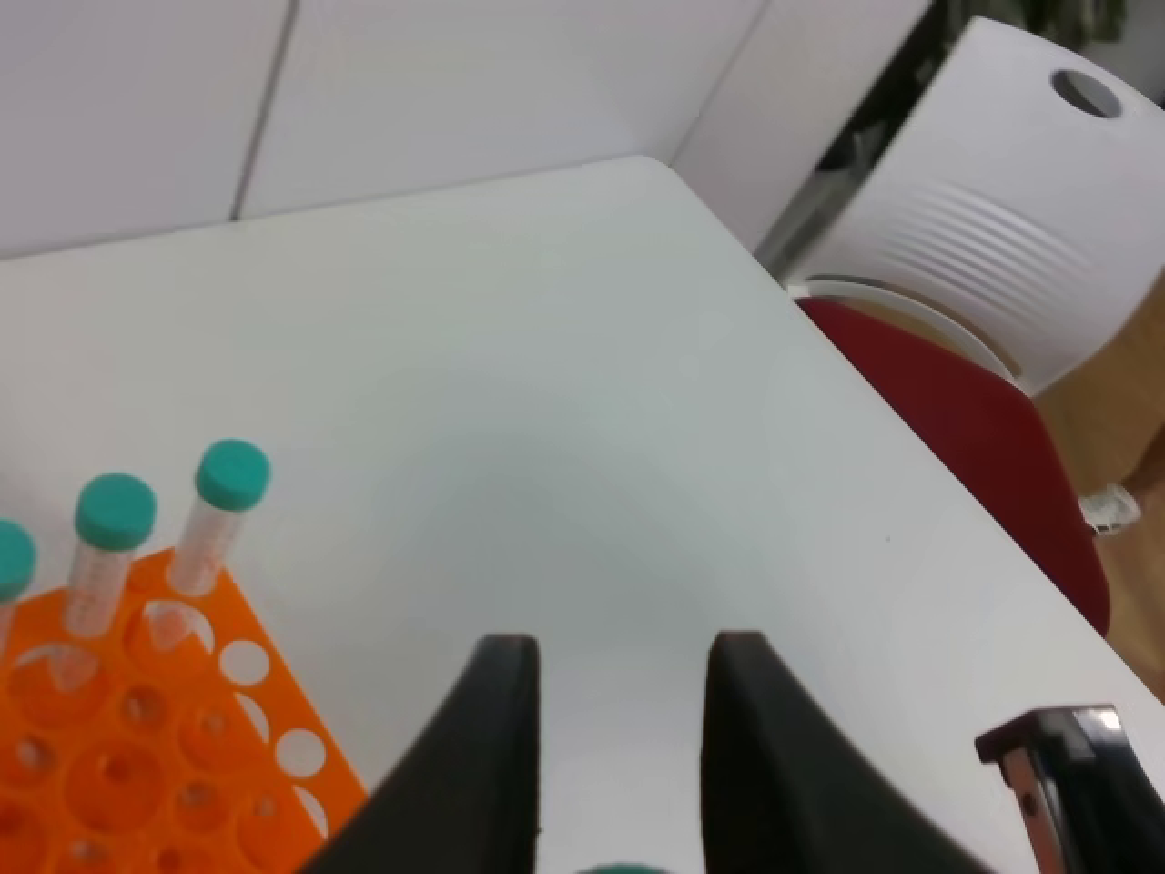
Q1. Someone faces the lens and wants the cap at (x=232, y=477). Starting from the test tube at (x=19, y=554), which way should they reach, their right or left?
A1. left

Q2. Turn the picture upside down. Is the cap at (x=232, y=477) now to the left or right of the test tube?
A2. left

